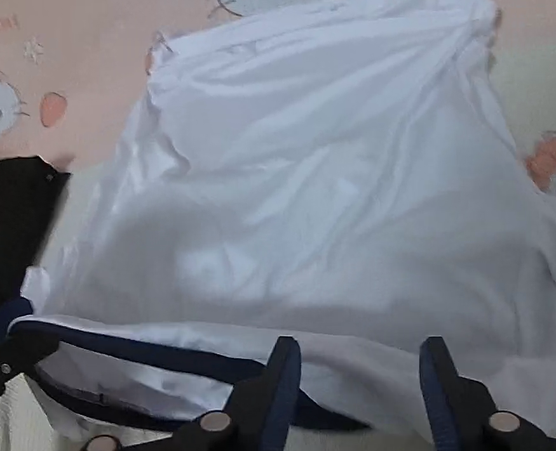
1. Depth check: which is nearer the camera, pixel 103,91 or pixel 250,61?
Pixel 250,61
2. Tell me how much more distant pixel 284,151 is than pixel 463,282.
Roughly 11.1 cm
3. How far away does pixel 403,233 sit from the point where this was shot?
Roughly 20.6 cm
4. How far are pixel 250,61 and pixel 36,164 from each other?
Roughly 29.4 cm
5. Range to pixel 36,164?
Roughly 42.4 cm
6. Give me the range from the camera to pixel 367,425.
Roughly 16.4 cm
